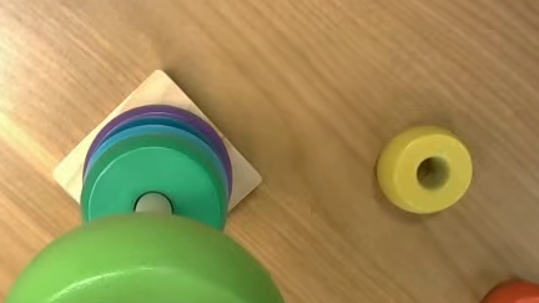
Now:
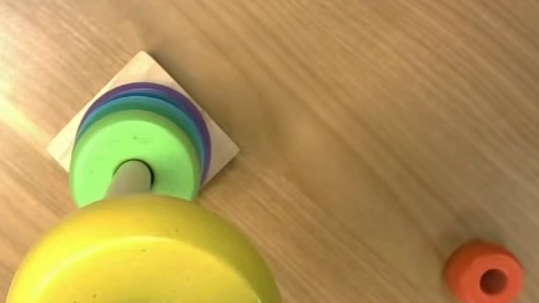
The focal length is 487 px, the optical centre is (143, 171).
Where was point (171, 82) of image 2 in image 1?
[190, 105]
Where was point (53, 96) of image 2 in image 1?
[59, 115]
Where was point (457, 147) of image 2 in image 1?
[497, 179]
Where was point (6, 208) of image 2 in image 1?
[7, 235]
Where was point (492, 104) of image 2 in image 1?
[537, 133]
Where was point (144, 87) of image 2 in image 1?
[160, 111]
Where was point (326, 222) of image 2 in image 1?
[352, 257]
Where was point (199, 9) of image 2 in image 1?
[220, 24]
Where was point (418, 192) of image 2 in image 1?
[453, 227]
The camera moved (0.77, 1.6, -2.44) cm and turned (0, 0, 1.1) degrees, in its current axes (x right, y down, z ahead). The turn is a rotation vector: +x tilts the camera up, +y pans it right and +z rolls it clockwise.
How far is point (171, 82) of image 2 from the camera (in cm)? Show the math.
Match in image 1: (190, 105)
Lens distortion: small
With the camera's turn undone = (190, 105) rotated by (0, 0, -1.1) degrees = (189, 104)
Parallax in y = 104 − 82 = 22 px
Pixels from centre = 104 − 171 = -67 px
Depth = (focal length × move down − pixels from centre × move ahead) ÷ parallax = (487 × 1.6 − (-67) × (-2.44)) ÷ 22 = (779.2 − 163.48) ÷ 22 = 615.72 ÷ 22 = 28.0 cm
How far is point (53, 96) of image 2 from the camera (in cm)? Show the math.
Match in image 1: (59, 115)
Lens distortion: small
With the camera's turn undone = (59, 115) rotated by (0, 0, -1.1) degrees = (58, 117)
Parallax in y = 117 − 96 = 21 px
Pixels from centre = 117 − 171 = -54 px
Depth = (focal length × move down − pixels from centre × move ahead) ÷ parallax = (487 × 1.6 − (-54) × (-2.44)) ÷ 21 = (779.2 − 131.76) ÷ 21 = 647.44 ÷ 21 = 30.8 cm
